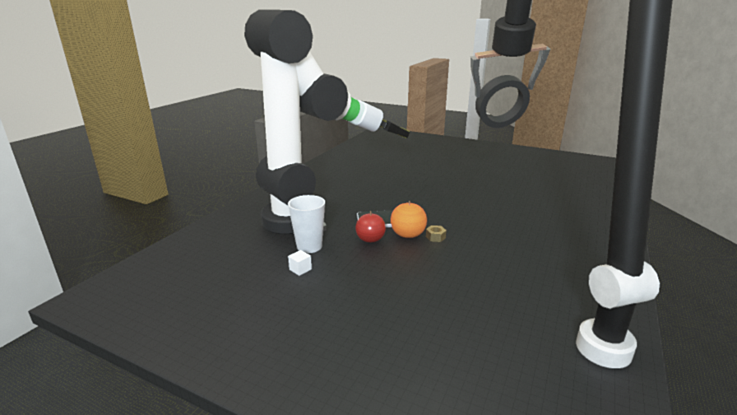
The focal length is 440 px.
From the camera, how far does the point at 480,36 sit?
2.482m

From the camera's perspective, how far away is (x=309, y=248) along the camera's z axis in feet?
3.054

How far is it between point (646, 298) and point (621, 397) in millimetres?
138

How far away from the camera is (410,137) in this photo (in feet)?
5.613

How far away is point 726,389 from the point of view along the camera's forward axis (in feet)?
5.098

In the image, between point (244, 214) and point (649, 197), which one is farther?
point (244, 214)

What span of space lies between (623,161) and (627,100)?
7.7 cm

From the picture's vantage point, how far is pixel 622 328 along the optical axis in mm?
629

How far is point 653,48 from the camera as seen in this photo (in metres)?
0.524

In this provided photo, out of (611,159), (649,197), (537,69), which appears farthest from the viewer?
(611,159)

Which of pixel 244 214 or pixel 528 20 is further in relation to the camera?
pixel 244 214

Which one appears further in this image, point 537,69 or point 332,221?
point 332,221

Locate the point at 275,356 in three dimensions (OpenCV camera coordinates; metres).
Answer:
(-0.141, 0.226, 0.665)

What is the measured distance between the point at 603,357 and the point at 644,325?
14.9cm

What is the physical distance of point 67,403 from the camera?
1503mm

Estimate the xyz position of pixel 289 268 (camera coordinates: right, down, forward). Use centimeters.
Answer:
(-15.6, 12.0, 87.7)

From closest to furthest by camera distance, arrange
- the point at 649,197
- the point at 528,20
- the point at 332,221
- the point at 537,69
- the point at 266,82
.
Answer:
1. the point at 649,197
2. the point at 528,20
3. the point at 537,69
4. the point at 266,82
5. the point at 332,221

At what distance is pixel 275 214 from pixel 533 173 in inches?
31.95

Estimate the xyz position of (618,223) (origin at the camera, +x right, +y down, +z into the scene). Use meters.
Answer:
(0.335, 0.022, 0.591)

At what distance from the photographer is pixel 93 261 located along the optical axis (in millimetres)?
2318

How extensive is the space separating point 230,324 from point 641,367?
63.5 cm

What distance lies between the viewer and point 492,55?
79.4cm

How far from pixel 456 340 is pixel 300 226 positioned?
38.6cm
